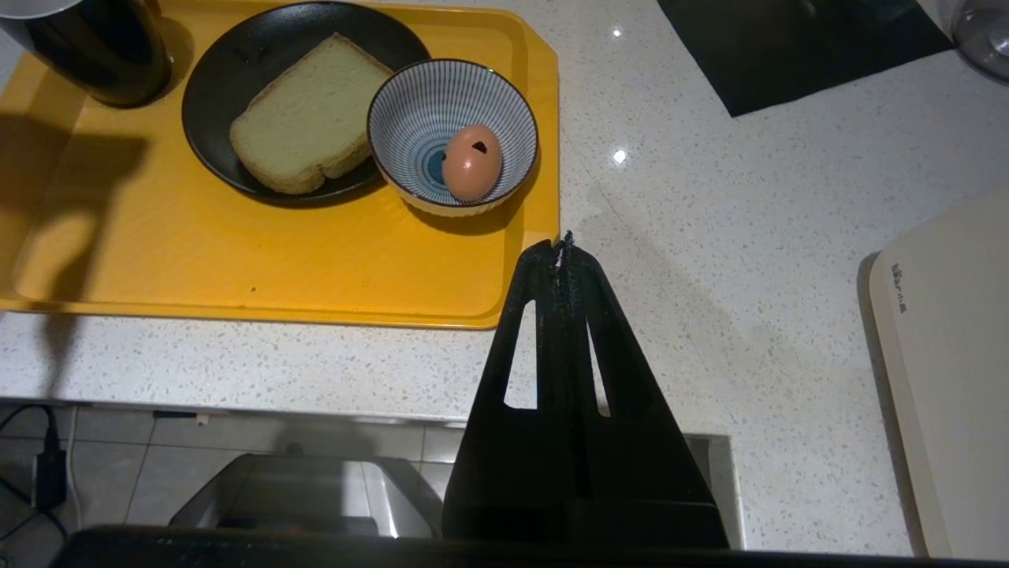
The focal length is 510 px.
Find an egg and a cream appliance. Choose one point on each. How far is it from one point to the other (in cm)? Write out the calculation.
Egg: at (472, 161), depth ≈ 33.9 cm
Cream appliance: at (945, 356), depth ≈ 30.3 cm
Gap in the image plane ≈ 31.1 cm
Depth gap = 33.9 - 30.3 = 3.6 cm
Distance = √(gap in the image plane² + depth gap²) = √(31.1² + 3.6²) = 31.3 cm
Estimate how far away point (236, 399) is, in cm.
34.6
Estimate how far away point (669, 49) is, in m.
0.477
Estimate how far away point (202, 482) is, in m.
1.120
